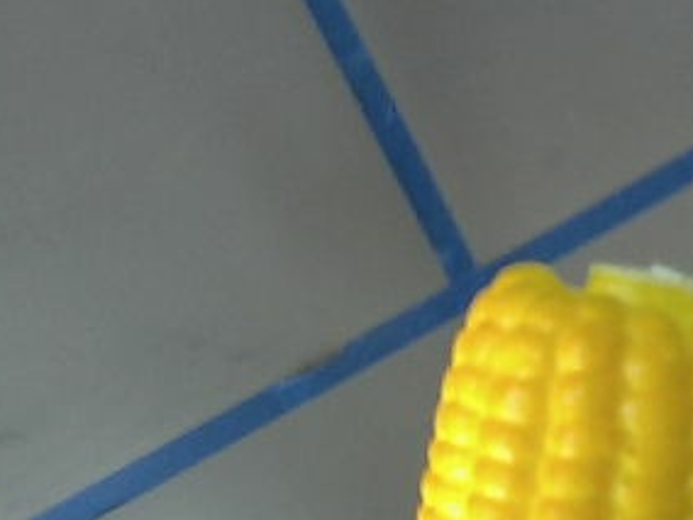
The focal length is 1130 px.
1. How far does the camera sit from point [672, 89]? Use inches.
Around 13.5 inches
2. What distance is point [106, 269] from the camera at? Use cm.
Around 33.5 centimeters
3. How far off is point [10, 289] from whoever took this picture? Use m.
Around 0.333 meters
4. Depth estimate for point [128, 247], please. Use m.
Around 0.335 meters
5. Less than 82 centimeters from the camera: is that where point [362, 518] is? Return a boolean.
True
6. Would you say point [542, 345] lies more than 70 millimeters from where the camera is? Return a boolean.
True
